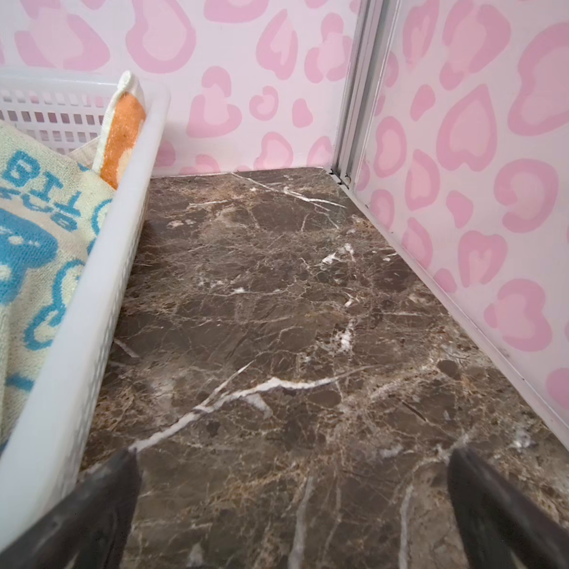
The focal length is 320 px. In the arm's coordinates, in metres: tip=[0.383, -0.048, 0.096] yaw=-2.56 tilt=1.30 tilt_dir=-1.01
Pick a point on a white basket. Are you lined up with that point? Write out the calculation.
White basket: at (52, 103)
Going straight down, the gripper lands at: (275, 543)
Error right in the picture ≈ -0.246 m
Error up in the picture ≈ 0.333 m
Picture right, in the arm's axes = (cos(yaw), sin(yaw)) = (cos(-2.56), sin(-2.56)) = (-0.836, -0.549)
Picture up, in the arm's axes = (-sin(yaw), cos(yaw)) = (0.549, -0.836)
Move = error right · picture right + error up · picture up = -0.246 · (-0.836, -0.549) + 0.333 · (0.549, -0.836) = (0.388, -0.143) m
Goal = tip + move = (0.383, -0.048) + (0.388, -0.143) = (0.771, -0.191) m
Distance to move = √(0.388² + (-0.143)²) = 0.414 m
Lined up (within 0.02 m)? 0.414 ≥ 0.02, so no
